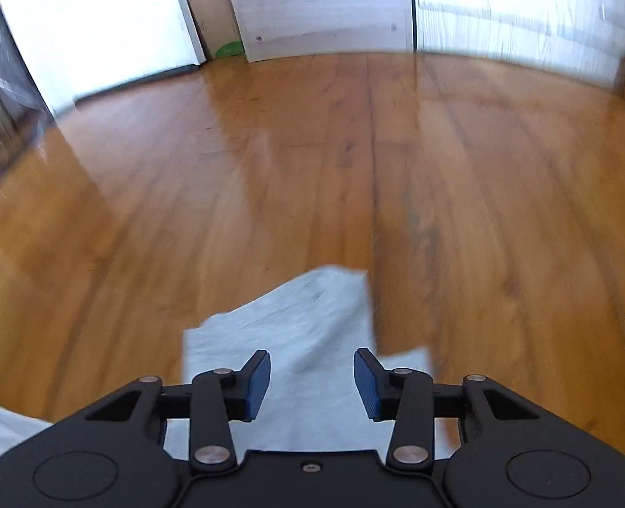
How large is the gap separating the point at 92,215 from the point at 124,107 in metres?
0.49

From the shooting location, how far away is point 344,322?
0.878 ft

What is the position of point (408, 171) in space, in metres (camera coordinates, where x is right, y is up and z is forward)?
(0.113, 0.099, 0.382)

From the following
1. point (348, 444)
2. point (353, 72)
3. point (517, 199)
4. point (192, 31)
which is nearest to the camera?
point (348, 444)

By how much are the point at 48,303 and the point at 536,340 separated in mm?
546

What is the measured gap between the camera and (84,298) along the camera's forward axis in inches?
13.11

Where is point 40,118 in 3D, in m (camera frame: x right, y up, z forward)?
(-1.189, 0.633, 1.033)

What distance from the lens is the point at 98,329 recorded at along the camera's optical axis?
0.988 feet

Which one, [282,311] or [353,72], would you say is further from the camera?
[353,72]

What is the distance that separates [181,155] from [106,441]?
507 mm

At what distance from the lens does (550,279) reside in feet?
0.86

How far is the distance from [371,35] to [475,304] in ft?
2.42

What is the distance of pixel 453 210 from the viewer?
333mm

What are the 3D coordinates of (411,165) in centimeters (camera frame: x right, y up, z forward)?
(12.0, 10.9, 38.8)

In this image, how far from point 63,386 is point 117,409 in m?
0.30

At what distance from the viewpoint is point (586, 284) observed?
9.88 inches

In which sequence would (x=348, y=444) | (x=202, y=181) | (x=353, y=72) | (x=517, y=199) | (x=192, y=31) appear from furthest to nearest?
(x=192, y=31) > (x=353, y=72) > (x=202, y=181) > (x=517, y=199) > (x=348, y=444)

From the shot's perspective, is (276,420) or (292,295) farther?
(292,295)

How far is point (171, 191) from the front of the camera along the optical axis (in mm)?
430

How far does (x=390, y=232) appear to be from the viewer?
1.066ft

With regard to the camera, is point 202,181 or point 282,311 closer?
point 282,311

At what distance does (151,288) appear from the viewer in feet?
1.07

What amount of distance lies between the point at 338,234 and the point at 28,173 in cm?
89.4
